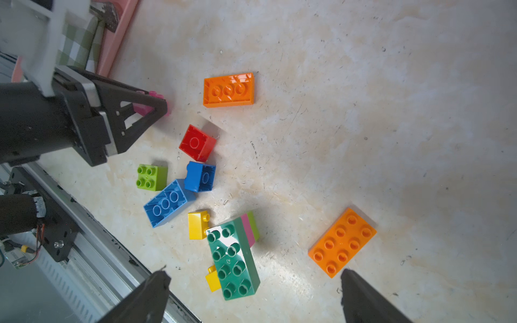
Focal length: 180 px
What's the grasp width for the green long brick at (237, 274)? (in cm)
Roughly 3.5 centimeters.
how far the green long brick at (237, 274) from the blue square brick at (200, 172)
(in cm)
Close to 10.7 centimeters.
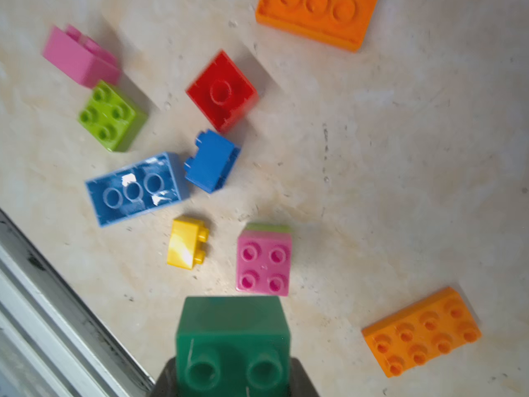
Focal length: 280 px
What's the grasp width for the pink brick at (71, 51)? (in cm)
Roughly 2.6 centimeters.
how far the studs-up orange long brick at (419, 334) from the pink brick at (71, 51)
(in cm)
Close to 27.6 centimeters.
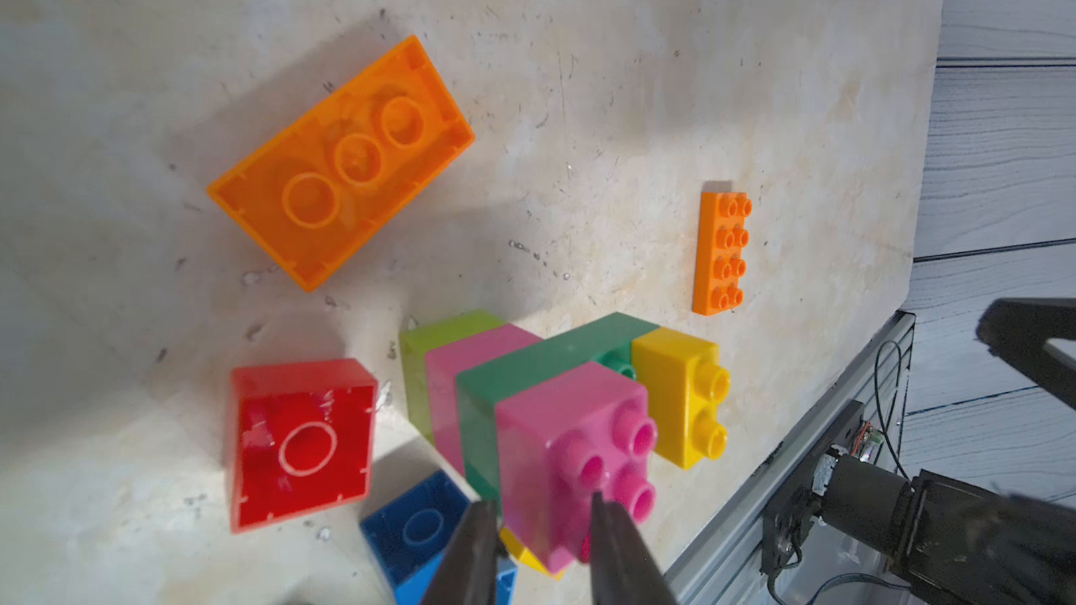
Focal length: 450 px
how far the yellow brick at (683, 377) from the orange brick at (331, 179)
(in cm)
Close to 10.2 centimeters.
